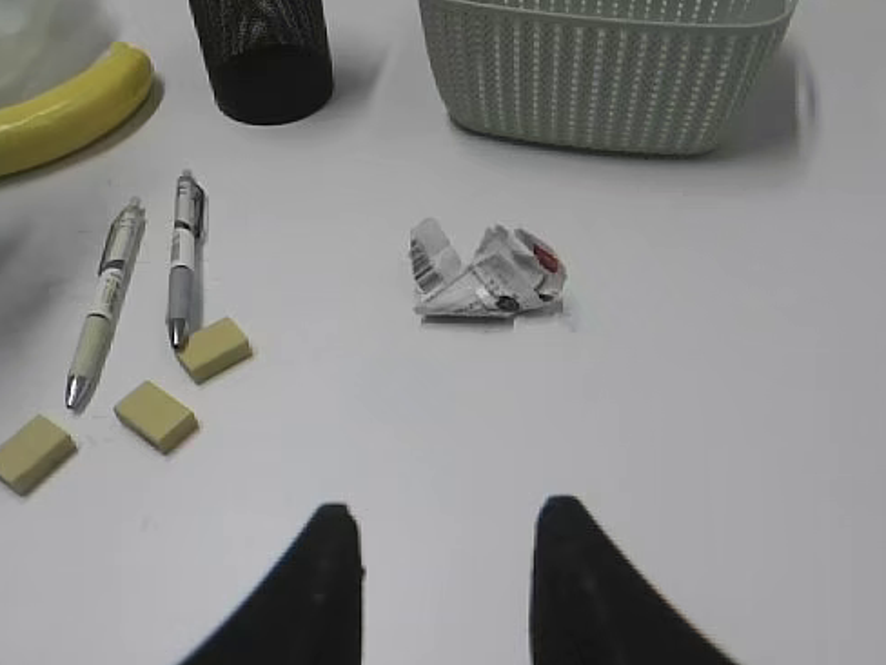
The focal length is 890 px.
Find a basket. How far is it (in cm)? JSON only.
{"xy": [598, 66], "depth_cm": 46.3}
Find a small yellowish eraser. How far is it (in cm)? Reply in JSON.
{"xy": [42, 446], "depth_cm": 38.6}
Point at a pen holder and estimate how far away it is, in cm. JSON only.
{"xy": [260, 29], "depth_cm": 49.9}
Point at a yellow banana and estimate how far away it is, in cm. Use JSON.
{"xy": [22, 137], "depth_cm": 49.6}
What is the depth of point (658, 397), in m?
0.406
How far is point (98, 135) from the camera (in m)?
0.524
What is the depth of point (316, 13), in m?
0.518
